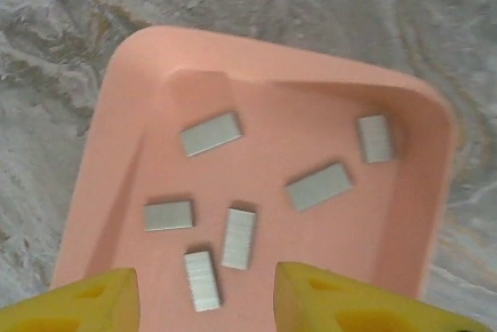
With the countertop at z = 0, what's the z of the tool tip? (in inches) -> 4.5 in
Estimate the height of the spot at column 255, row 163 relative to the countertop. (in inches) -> 0.0 in
